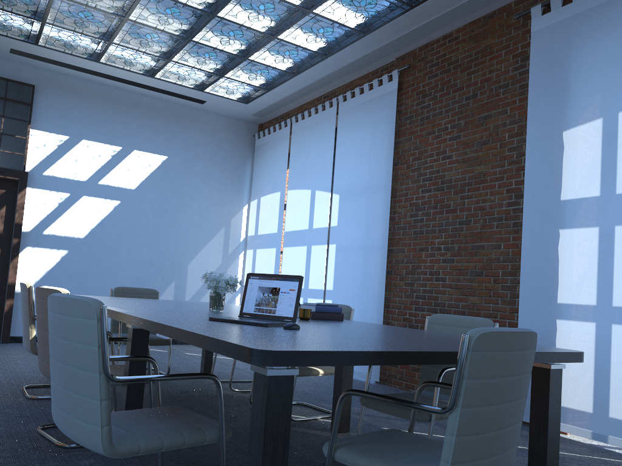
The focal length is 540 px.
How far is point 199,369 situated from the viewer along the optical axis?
644cm

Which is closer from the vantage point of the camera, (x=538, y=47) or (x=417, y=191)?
(x=538, y=47)

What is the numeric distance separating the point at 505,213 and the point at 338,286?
8.63 feet

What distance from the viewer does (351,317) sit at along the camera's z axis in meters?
4.52

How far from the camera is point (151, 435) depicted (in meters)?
2.10

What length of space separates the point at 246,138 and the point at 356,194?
11.4 feet

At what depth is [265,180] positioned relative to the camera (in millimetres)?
9171

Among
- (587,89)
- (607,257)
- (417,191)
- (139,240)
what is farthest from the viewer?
(139,240)

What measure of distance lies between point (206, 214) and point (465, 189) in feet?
16.4

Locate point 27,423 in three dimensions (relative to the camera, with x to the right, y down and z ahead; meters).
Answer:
(-1.88, 1.12, 3.58)

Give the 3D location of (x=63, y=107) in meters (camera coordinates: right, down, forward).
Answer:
(-3.69, -2.20, 8.03)

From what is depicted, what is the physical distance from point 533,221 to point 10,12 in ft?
20.4

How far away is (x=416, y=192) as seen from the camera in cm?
616

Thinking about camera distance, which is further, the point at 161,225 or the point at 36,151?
the point at 161,225

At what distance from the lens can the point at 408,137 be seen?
6.37 m

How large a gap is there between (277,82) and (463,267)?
13.3 feet

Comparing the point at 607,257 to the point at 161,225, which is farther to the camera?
the point at 161,225

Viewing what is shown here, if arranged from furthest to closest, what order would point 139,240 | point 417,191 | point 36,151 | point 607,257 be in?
point 139,240, point 36,151, point 417,191, point 607,257

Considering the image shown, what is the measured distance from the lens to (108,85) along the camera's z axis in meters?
8.37

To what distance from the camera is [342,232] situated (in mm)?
7158

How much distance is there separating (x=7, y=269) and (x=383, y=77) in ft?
19.1

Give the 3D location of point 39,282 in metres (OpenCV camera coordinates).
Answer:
(-3.94, 0.41, 7.80)

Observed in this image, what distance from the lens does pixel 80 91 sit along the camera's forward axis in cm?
817
